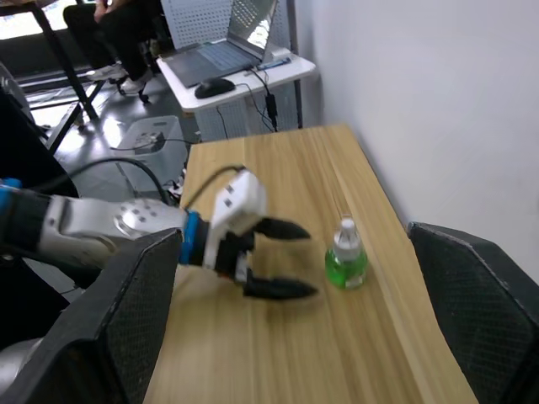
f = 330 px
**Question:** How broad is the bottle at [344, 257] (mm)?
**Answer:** I'd put it at 40 mm.

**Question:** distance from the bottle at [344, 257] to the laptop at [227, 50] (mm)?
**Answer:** Estimated: 995 mm.

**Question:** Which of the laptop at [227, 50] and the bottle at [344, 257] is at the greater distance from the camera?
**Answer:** The laptop sits farther back.

